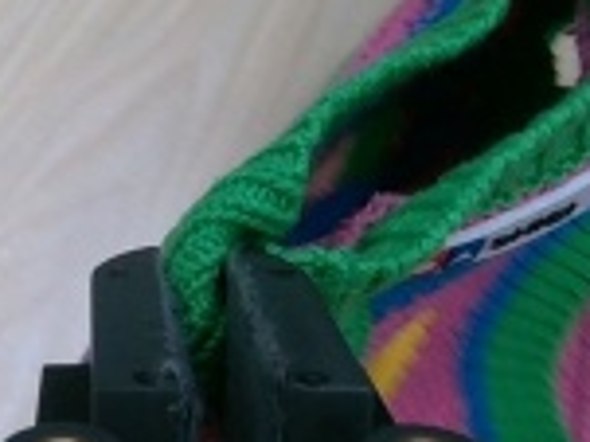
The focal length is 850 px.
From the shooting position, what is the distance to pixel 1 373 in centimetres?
20.9

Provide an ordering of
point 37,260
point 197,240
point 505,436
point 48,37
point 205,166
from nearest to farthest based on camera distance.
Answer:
1. point 197,240
2. point 505,436
3. point 37,260
4. point 205,166
5. point 48,37

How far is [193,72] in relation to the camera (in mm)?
281

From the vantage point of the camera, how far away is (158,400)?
2.84 inches

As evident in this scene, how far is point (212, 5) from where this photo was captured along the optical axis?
30.3 centimetres

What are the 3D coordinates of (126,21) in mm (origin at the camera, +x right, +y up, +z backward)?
(-59, 70, -296)

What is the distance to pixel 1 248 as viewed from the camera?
0.765 ft

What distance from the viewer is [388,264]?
10.3 cm

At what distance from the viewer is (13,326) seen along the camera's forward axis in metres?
0.217

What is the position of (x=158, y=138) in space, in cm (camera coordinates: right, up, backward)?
(-4.3, 2.5, -26.2)

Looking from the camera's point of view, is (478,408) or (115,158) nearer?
(478,408)

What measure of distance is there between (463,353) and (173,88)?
0.410ft

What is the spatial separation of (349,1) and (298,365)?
9.72 inches

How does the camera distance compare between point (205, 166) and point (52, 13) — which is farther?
point (52, 13)

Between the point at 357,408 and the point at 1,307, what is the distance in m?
0.170

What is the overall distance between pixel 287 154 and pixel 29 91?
0.190 meters

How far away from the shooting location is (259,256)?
0.100m

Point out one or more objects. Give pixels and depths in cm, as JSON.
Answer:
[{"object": "white label", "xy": [529, 213], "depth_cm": 11.9}]
